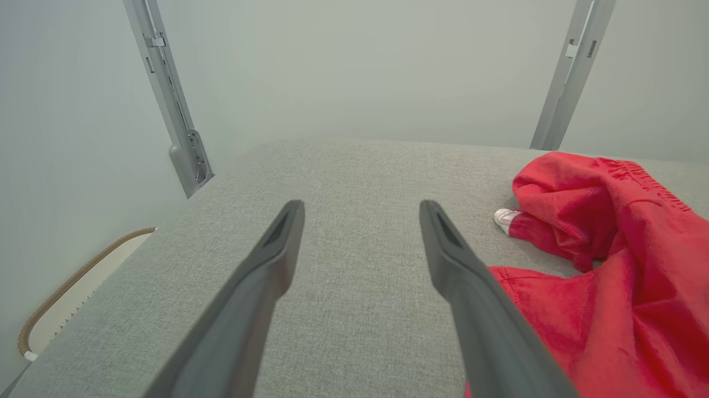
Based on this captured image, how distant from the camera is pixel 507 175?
1.235ft

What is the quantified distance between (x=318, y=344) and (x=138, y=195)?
65.1 centimetres

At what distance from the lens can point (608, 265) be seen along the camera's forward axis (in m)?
0.201

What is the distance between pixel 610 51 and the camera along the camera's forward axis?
0.605 metres

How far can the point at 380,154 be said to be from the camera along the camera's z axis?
1.456 ft

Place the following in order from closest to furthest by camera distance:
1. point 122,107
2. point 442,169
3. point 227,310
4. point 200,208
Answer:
point 227,310, point 200,208, point 442,169, point 122,107

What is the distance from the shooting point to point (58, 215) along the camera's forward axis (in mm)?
477

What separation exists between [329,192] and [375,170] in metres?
0.079

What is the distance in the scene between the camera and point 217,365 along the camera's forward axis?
0.056 m

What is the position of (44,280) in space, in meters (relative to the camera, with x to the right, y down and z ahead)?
(-0.530, 0.140, 0.459)

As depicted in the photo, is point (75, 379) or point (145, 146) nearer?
point (75, 379)

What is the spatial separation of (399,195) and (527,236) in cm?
13.6

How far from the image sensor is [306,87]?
2.451 ft

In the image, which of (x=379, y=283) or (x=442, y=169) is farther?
(x=442, y=169)

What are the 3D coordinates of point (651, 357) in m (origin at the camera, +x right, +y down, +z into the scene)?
(0.173, 0.093, 0.162)

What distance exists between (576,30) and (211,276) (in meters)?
0.811

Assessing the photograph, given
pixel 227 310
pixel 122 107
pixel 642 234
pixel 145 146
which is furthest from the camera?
pixel 145 146

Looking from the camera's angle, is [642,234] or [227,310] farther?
[642,234]

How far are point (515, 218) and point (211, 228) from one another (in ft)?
1.034

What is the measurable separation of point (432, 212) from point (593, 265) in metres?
0.240

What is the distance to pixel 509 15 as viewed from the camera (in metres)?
0.597

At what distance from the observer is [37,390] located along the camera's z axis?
192 mm

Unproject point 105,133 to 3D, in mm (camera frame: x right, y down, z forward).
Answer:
(-500, -131, 553)
